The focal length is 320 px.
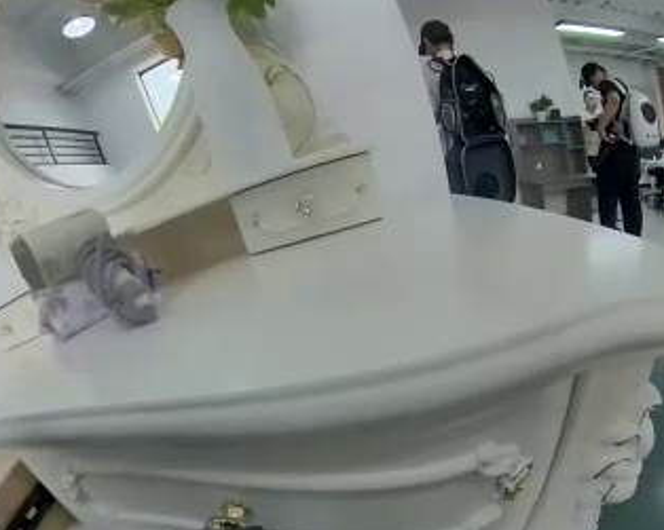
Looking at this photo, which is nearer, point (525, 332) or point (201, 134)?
point (525, 332)

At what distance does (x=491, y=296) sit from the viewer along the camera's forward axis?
149 mm

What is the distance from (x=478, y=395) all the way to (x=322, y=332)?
73 millimetres

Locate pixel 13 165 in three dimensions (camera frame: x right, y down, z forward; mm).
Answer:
(-559, -238, 428)

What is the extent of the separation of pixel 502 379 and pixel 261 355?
100mm

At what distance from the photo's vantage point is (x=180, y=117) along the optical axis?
17.49 inches

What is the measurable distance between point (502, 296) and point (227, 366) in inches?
5.17

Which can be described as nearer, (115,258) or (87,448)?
(87,448)

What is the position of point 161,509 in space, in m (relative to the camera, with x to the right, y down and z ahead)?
(-0.114, 0.168, 0.155)

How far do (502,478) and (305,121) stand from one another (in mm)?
461

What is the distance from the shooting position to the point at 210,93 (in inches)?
14.61

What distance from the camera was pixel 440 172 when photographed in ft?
1.791

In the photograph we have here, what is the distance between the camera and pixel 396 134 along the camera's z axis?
1.706 ft

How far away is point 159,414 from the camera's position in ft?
0.369

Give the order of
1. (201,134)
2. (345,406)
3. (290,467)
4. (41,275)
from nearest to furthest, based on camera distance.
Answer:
(345,406), (290,467), (41,275), (201,134)

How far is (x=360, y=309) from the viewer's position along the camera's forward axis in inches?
6.54

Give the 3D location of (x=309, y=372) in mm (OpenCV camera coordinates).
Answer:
(-7, 40, 117)

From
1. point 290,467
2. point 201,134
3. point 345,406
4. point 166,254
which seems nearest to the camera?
point 345,406

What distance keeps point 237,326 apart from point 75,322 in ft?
0.855

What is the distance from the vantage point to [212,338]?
173mm

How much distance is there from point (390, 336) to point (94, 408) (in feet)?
0.496

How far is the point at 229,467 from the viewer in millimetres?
132

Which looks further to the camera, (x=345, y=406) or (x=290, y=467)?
(x=290, y=467)
